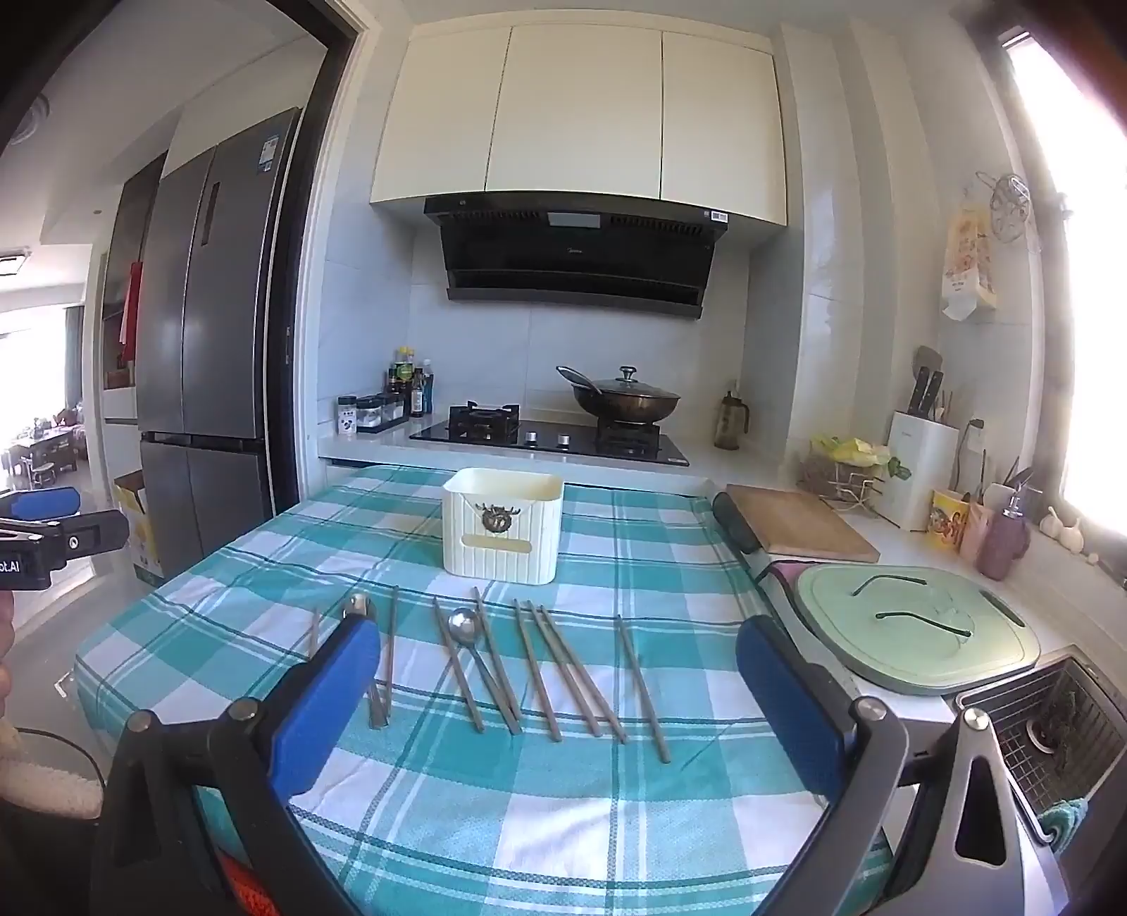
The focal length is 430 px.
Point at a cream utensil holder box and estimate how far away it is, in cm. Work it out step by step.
Position in the image: (499, 516)
Opposite edges: (442, 520), (560, 531)
Span in the image = √((560 - 442)² + (531 - 520)²) = 119 px
True span ≈ 15.9 cm
Distance from the camera = focal length × true span / span in the image = 430 × 15.9 / 119 = 57.5 cm
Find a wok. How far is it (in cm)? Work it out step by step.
Position in the image: (624, 399)
Opposite edges: (572, 388), (678, 400)
Span in the image = √((678 - 572)² + (400 - 388)²) = 107 px
True span ≈ 30.3 cm
Distance from the camera = focal length × true span / span in the image = 430 × 30.3 / 107 = 121.8 cm
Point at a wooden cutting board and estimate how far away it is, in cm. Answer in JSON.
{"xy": [792, 523], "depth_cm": 66.8}
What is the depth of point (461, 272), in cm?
132.1
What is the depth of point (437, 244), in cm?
142.5
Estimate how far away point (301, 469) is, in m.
1.032
